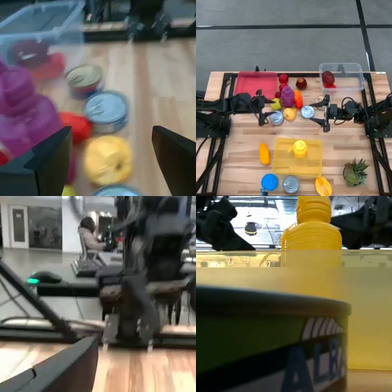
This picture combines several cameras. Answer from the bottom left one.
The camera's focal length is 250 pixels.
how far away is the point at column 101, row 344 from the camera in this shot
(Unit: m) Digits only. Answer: 0.631
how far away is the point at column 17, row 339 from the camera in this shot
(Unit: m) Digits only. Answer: 0.662
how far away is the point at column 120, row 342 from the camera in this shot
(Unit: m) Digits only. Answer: 0.613
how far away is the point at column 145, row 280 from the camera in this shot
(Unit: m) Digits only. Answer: 0.320
